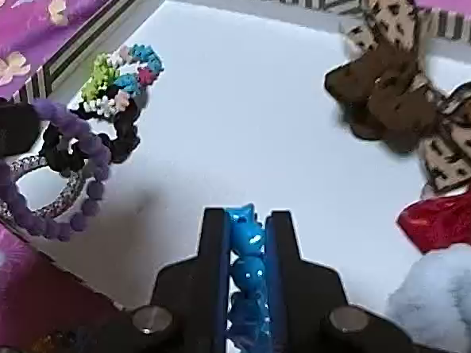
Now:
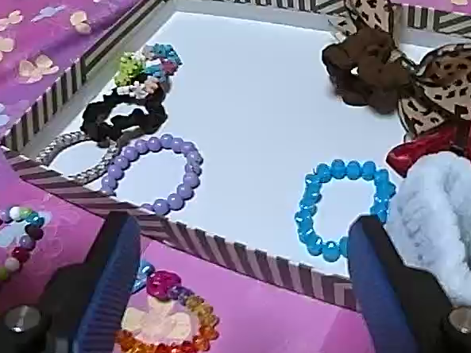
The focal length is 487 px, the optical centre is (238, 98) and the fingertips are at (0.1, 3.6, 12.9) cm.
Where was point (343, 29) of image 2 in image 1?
[357, 38]
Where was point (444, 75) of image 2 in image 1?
out of view
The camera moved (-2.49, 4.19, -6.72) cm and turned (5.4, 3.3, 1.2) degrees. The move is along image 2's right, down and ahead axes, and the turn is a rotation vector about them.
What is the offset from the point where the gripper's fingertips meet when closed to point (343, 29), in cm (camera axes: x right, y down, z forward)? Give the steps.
In image 1: (357, 38)
Lens distortion: small
Corrected for the turn = (357, 38) rotated by (-5.4, -3.3, -1.2) degrees = (326, 83)
Parallax in y = 83 - 29 = 54 px
Pixels from centre = 83 - 98 = -15 px
Depth = (focal length * move down - pixels from centre * move ahead) / parallax = (487 * 4.19 - (-15) * (-6.72)) / 54 = (2040.53 - 100.8) / 54 = 1939.73 / 54 = 35.9 cm
Right of the camera ≈ 7.9 cm
Down from the camera ≈ -5.2 cm
Offset = (right, down, depth) - fingertips = (7.9, -5.2, 35.9) - (0.1, 3.6, 12.9) = (7.8, -8.8, 23.0) cm
If I closed now, would that point be between the fingertips? no
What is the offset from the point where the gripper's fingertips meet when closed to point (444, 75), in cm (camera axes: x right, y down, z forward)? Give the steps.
In image 1: out of view, so can't triangulate
Depth by eye ≈ 28.9 cm
Right of the camera ≈ 13.0 cm
Down from the camera ≈ -1.5 cm
Offset = (right, down, depth) - fingertips = (13.0, -1.5, 28.9) - (0.1, 3.6, 12.9) = (12.9, -5.1, 16.0) cm
If I closed now, would that point be between the fingertips? no
